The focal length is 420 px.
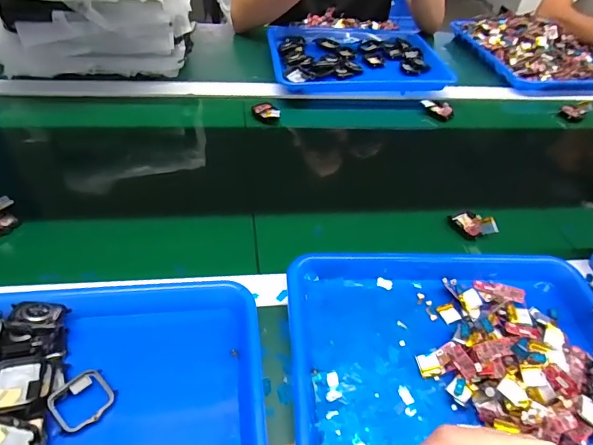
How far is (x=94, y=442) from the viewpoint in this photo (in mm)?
338

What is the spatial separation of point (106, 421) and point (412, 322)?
11.71 inches

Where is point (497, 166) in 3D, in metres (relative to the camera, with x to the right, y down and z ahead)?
(0.817, -0.229, 1.727)

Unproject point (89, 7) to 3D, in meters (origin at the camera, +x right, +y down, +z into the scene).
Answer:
(-0.301, -0.312, 0.617)

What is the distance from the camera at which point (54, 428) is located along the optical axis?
33.7 centimetres

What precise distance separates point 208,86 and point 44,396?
0.55m

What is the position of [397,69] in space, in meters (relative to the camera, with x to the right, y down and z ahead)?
(0.192, -0.291, 0.808)

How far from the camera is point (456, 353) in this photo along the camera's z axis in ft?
1.31

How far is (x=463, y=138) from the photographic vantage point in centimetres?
171.8

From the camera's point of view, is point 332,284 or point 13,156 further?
point 13,156

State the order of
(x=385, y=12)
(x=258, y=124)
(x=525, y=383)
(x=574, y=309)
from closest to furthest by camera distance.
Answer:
(x=525, y=383) < (x=574, y=309) < (x=258, y=124) < (x=385, y=12)

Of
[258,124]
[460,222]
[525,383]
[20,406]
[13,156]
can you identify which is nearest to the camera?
[20,406]

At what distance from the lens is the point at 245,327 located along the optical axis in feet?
1.31

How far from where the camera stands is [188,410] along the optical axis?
1.196 feet

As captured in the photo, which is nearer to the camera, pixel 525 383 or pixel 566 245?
pixel 525 383

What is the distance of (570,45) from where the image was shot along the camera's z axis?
2.938 feet

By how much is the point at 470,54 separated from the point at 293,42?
1.381 ft

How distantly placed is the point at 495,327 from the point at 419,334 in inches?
2.90

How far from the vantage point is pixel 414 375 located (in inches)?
15.71

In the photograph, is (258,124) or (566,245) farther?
(258,124)

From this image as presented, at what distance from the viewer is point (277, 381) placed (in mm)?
394

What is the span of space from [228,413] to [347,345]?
0.13 meters

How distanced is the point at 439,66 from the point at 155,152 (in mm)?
563
